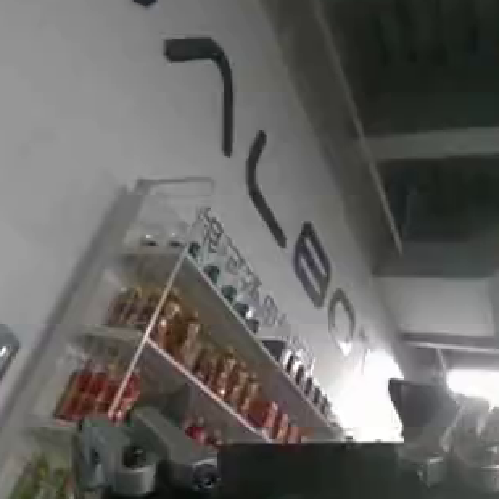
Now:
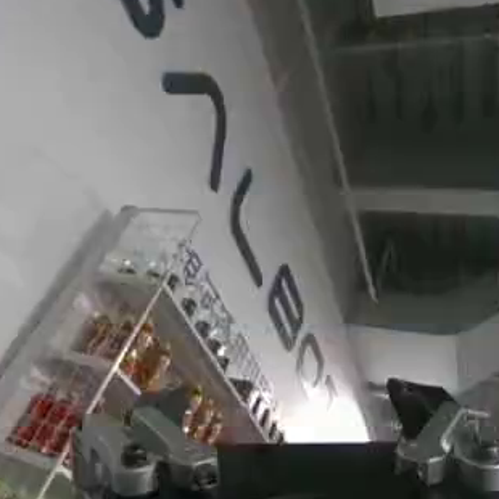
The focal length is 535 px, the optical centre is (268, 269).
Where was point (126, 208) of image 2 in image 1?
[142, 182]
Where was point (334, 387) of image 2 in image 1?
[368, 339]
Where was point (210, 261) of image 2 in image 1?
[230, 226]
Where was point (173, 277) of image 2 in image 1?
[193, 246]
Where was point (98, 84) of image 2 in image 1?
[100, 60]
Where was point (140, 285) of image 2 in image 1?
[163, 256]
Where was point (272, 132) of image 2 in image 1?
[281, 89]
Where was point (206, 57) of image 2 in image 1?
[206, 19]
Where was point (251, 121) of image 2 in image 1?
[259, 80]
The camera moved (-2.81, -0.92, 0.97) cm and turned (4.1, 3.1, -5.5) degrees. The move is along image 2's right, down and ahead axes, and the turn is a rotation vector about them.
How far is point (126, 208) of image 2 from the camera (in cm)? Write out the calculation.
Same point in image 1: (142, 182)
Lens distortion: small
Corrected for the turn = (142, 182) rotated by (-4.1, -3.1, 5.5) degrees = (120, 207)
Parallax in x = 120 - 126 = -6 px, too small to triangulate
Depth: about 213.2 cm
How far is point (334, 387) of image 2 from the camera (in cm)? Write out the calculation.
Same point in image 1: (368, 339)
Lens distortion: small
Corrected for the turn = (368, 339) rotated by (-4.1, -3.1, 5.5) degrees = (330, 386)
Parallax in x = 330 - 334 = -4 px, too small to triangulate
Depth: about 506.3 cm
